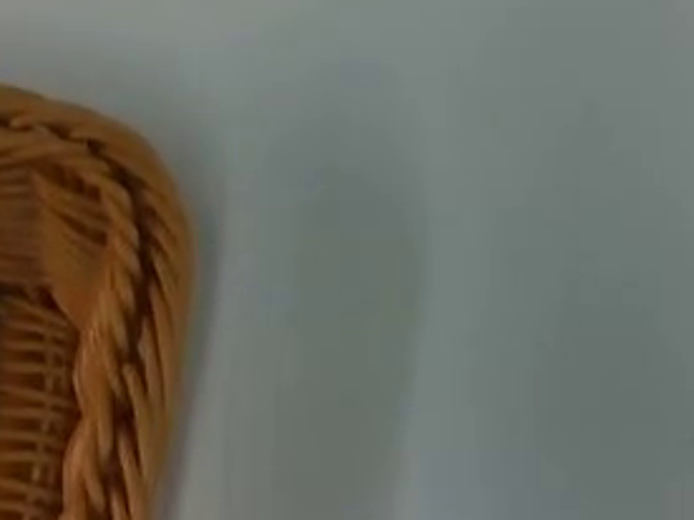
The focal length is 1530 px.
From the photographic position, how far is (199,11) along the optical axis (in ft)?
1.332

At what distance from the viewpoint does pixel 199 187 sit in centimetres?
39.1

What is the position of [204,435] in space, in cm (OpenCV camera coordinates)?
(-3.4, 4.3, 37.2)

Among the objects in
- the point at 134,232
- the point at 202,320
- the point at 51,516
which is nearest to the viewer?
the point at 134,232

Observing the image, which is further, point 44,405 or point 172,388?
point 44,405

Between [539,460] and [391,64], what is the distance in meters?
0.111

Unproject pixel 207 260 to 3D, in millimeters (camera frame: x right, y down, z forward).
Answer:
(-35, 0, 385)

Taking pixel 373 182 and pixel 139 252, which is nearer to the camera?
pixel 139 252

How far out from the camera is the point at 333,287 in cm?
38.2

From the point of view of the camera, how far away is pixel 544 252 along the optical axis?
38.2 centimetres

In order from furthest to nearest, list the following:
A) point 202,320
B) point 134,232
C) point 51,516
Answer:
point 202,320
point 51,516
point 134,232

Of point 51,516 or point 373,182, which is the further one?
point 373,182

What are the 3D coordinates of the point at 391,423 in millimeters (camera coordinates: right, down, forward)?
(11, 40, 370)

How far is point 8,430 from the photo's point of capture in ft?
1.182

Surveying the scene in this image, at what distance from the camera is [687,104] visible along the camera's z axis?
39.2 cm

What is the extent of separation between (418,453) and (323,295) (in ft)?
0.153

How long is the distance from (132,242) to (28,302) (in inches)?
2.42

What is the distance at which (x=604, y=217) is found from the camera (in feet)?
1.259

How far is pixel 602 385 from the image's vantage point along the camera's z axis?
371 mm

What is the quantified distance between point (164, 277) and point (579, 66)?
0.135 metres

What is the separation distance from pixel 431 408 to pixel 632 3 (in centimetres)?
12.0

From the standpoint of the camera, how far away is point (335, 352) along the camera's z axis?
0.376 m

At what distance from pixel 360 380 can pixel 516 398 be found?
38mm
